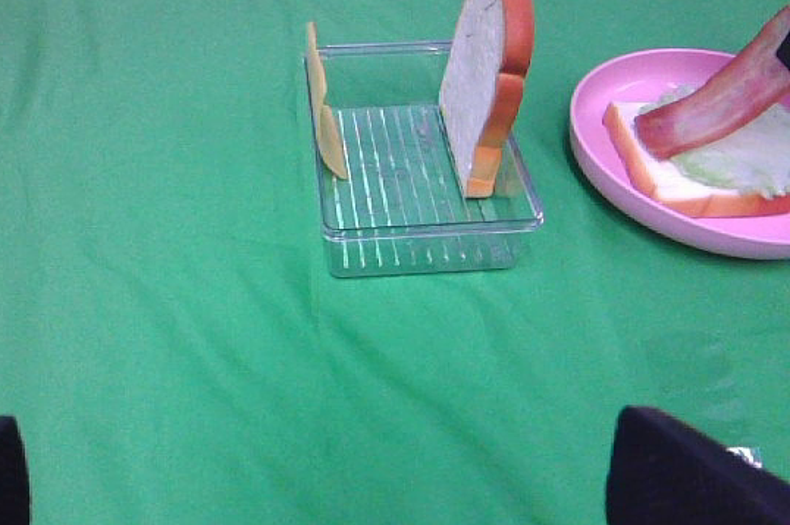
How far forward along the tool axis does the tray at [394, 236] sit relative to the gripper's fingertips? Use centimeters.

31.4 cm ahead.

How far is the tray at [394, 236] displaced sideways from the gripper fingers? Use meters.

Estimate: 0.051 m to the right.

